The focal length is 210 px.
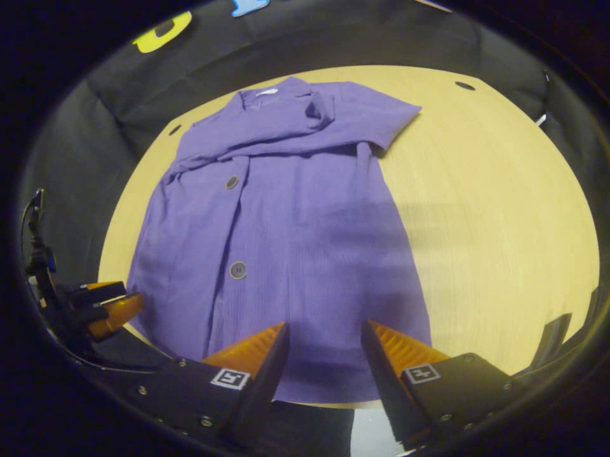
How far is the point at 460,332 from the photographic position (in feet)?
0.37

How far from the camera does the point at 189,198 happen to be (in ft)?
0.85

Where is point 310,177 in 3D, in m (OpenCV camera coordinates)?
(0.005, -0.065, 0.221)

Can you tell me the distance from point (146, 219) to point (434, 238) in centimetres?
38.7

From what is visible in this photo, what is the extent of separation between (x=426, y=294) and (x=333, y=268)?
85 mm

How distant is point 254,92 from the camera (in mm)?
398

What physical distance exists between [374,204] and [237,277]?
15.3cm

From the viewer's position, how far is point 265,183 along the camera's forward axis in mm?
234

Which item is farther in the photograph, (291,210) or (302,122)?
(302,122)

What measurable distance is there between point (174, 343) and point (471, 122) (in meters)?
0.54

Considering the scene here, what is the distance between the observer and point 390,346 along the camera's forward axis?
0.304 ft

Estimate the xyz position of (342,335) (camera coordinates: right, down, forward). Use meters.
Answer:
(0.028, 0.096, 0.139)

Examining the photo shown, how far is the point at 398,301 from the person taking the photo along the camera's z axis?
0.14m

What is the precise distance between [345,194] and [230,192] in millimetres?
136

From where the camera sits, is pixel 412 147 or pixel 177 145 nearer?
pixel 412 147

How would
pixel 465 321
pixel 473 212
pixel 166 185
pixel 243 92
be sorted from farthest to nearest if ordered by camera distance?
pixel 243 92 > pixel 166 185 > pixel 473 212 > pixel 465 321

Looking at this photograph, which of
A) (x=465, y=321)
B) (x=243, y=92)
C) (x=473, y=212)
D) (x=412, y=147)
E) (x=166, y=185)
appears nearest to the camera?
(x=465, y=321)

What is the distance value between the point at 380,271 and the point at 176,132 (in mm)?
696

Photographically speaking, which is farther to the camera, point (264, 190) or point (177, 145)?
point (177, 145)

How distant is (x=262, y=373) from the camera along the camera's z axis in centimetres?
7.3

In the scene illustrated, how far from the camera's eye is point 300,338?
0.14 m

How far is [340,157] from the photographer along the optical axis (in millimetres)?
217

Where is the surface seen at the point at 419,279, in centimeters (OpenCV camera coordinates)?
(9.5, 4.9, 14.7)
